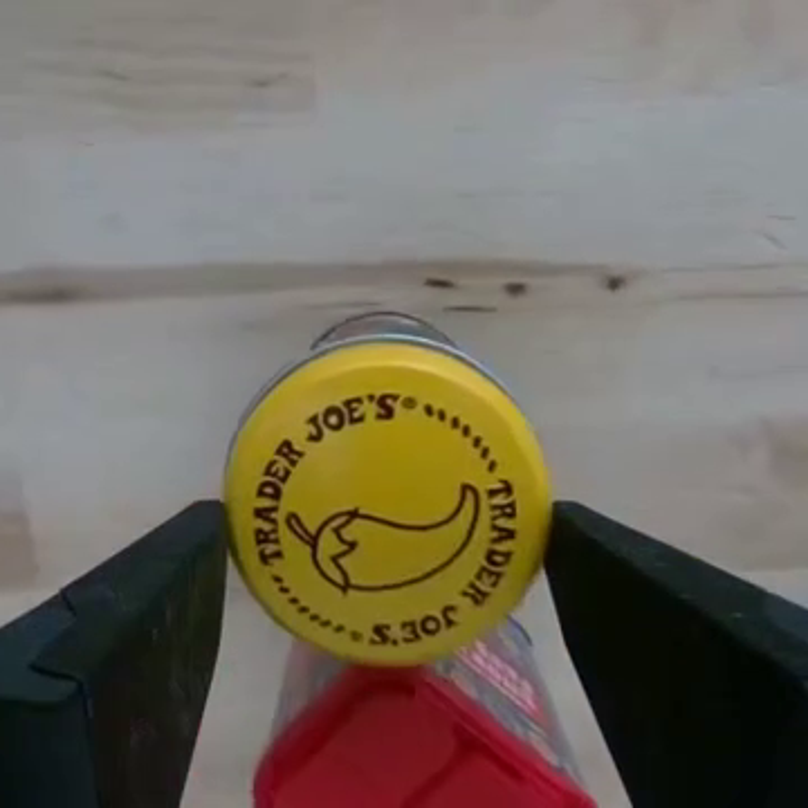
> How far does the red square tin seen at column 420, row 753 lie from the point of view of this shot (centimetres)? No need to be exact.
14
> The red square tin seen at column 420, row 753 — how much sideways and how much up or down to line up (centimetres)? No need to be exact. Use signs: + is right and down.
[+1, +6]
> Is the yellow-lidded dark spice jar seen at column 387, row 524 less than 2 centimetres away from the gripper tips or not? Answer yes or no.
yes
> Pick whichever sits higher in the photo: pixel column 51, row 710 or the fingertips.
the fingertips
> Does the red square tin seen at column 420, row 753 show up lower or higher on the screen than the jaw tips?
lower
